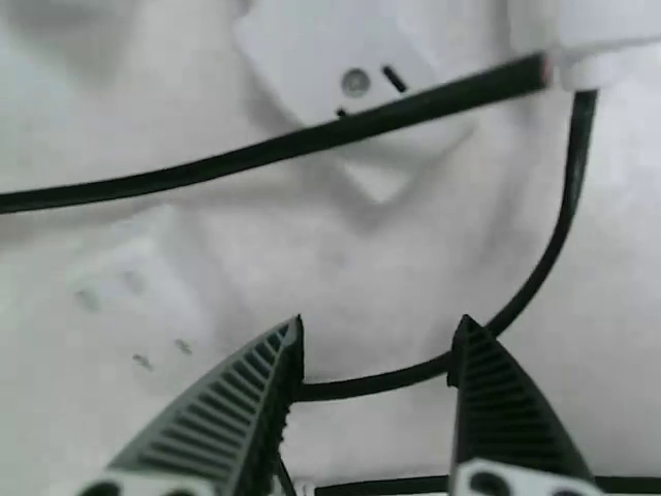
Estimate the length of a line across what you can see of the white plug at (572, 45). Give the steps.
Real span ≈ 2.3 cm
Opposite edges: (513, 45), (635, 45)
Span in the image = 635 - 513 = 122 px
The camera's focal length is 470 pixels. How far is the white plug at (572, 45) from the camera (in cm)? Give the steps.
Depth = focal length × real span / span in the image = 470 × 2.3 / 122 = 8.9 cm
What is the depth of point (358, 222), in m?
0.110
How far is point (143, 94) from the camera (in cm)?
9.9
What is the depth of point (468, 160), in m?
0.104
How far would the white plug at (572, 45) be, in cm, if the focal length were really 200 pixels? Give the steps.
Depth = focal length × real span / span in the image = 200 × 2.3 / 122 = 3.8 cm
